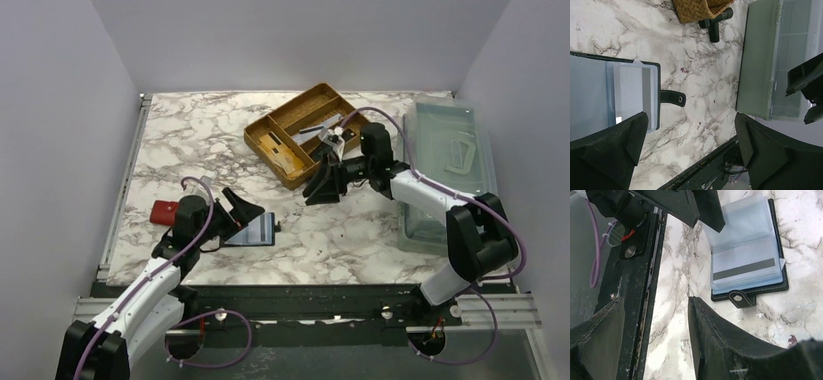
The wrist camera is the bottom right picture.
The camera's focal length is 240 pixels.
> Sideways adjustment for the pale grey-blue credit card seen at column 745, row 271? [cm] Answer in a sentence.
Taken left-right from the claw, the pale grey-blue credit card seen at column 745, row 271 is located 11.2 cm to the right.
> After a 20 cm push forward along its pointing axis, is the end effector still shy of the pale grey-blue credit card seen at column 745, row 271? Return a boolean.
false
